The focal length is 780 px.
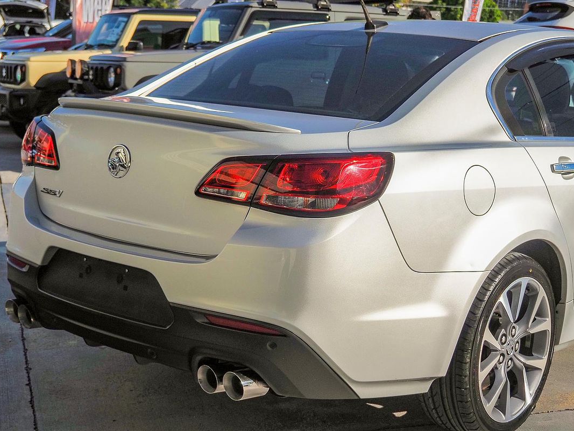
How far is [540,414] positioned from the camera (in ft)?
10.5

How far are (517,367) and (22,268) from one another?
189 centimetres

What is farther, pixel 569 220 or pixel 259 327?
pixel 569 220

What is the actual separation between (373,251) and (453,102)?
703 mm

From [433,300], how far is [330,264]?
417mm

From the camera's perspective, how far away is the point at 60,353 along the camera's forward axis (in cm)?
361

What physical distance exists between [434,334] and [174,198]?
931mm

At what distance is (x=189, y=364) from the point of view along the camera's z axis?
2461 millimetres

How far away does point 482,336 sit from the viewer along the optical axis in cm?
267

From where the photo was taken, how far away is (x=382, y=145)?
2.45 meters

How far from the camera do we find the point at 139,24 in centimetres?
1001

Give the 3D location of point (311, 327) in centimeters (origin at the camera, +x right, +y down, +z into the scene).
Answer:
(7, 33, 228)

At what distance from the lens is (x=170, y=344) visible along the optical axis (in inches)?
96.5

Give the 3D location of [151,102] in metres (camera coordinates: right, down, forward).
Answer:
(-0.51, -0.42, 2.94)

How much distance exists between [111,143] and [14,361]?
1.38 metres

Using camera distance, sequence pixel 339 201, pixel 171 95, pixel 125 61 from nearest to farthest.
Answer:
pixel 339 201 → pixel 171 95 → pixel 125 61

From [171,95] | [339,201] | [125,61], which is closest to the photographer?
[339,201]

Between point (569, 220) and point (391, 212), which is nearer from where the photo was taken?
point (391, 212)

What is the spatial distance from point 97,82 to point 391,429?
628 centimetres

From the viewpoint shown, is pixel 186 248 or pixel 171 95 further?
pixel 171 95

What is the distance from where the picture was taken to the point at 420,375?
2.51 m

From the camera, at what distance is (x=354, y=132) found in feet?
8.08

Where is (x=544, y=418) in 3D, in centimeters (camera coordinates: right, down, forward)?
(105, 83, 317)
